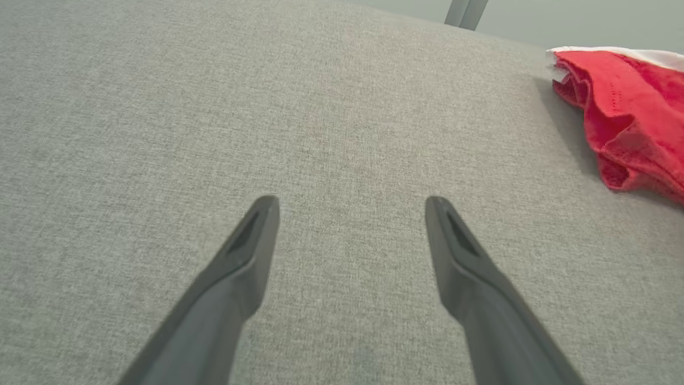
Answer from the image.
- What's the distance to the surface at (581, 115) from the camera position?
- 0.296 meters
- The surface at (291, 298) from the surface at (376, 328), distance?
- 0.039 meters
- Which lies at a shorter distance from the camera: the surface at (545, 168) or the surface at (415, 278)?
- The surface at (415, 278)
